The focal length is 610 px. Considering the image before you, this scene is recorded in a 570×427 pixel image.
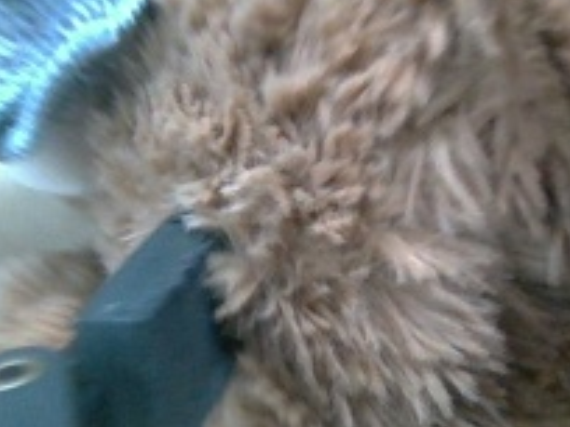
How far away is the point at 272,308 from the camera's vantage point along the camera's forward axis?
0.087 m

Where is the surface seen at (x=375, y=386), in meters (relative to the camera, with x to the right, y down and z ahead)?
(0.013, 0.024, 0.084)

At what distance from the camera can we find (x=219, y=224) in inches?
3.57

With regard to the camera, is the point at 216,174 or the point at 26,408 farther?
the point at 216,174

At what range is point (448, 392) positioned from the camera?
0.267 ft

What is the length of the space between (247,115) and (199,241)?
0.019m

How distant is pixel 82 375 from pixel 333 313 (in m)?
0.032

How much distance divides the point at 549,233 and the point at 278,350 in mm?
41

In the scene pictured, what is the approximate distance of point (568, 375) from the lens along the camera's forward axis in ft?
0.266

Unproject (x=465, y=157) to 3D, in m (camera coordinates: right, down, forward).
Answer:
(0.024, -0.007, 0.077)

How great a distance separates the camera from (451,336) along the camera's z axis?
8.0 cm

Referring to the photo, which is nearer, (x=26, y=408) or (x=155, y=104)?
(x=26, y=408)

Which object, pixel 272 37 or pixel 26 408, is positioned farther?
pixel 272 37

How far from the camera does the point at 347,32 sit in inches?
3.25

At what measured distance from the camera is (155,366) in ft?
0.243

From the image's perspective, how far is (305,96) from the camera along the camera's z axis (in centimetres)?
8.5

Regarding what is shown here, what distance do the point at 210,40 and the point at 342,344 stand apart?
50 mm

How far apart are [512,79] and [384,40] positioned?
0.059 feet

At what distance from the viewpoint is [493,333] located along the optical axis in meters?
0.079

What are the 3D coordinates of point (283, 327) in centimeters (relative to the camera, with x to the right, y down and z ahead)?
(0.0, 1.6, 8.7)

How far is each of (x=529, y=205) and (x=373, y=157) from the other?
2.2 cm
